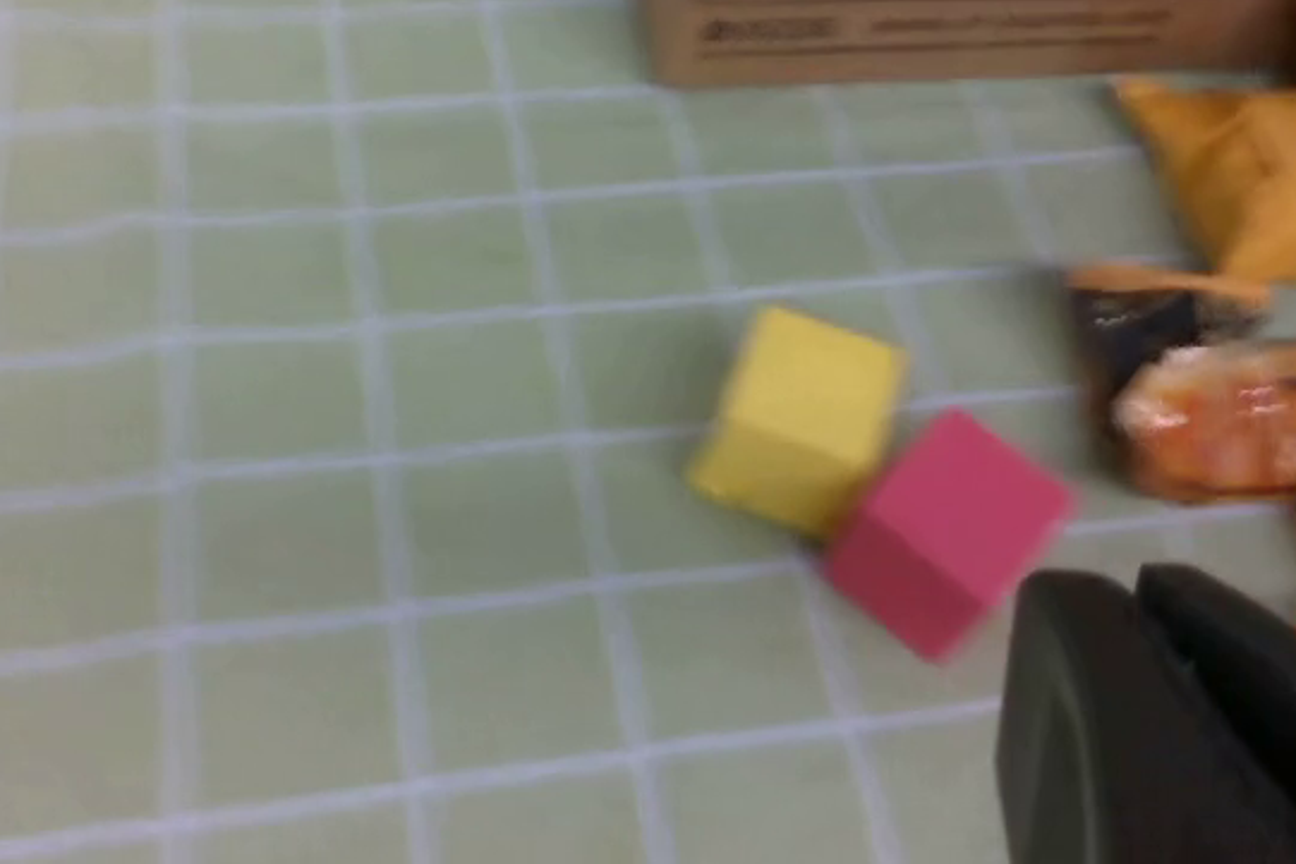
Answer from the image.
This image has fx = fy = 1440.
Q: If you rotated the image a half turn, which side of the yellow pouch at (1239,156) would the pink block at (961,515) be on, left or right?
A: Right.
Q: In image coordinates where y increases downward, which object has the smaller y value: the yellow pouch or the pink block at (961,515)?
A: The yellow pouch.
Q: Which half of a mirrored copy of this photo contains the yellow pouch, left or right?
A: Left.
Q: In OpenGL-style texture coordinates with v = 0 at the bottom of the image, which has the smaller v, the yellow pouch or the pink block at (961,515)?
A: The pink block.
